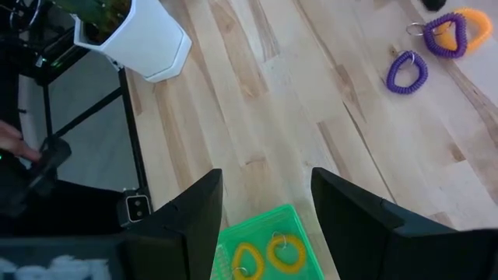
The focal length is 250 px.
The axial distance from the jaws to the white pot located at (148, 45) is thirteen inches.
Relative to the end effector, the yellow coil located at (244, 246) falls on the left.
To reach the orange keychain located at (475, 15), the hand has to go right.
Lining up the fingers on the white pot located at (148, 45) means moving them seven inches left and two inches up.
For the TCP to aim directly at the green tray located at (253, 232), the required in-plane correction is zero inches left and eight inches down.
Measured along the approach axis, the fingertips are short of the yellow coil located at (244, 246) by eight inches.
